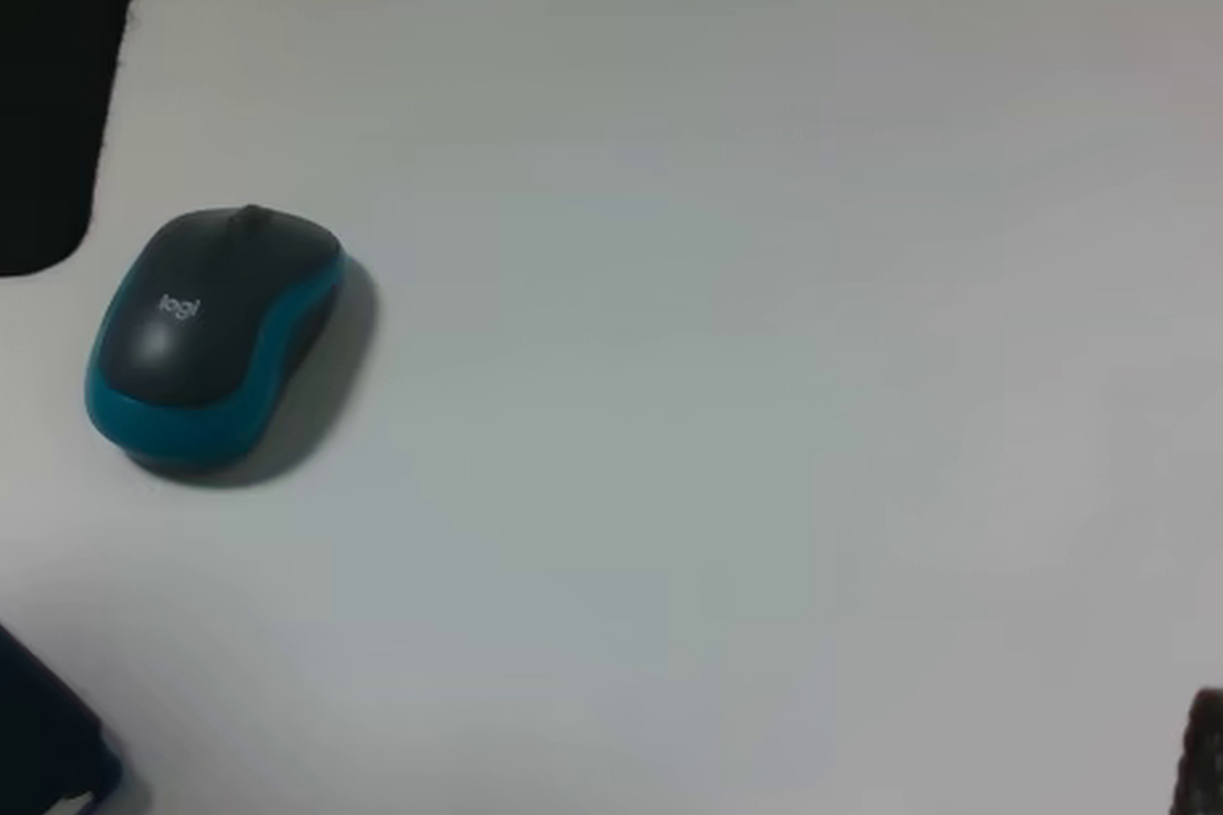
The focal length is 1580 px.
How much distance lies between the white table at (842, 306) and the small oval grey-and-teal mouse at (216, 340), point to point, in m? About 0.182 m.
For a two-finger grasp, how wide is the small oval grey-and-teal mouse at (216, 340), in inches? I'd estimate 2.1 in.
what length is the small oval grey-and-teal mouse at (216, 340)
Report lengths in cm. I make the small oval grey-and-teal mouse at (216, 340) about 8.4 cm.
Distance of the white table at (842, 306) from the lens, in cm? About 46.6 cm.
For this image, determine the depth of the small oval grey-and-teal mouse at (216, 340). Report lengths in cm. Estimated at 43.0 cm.
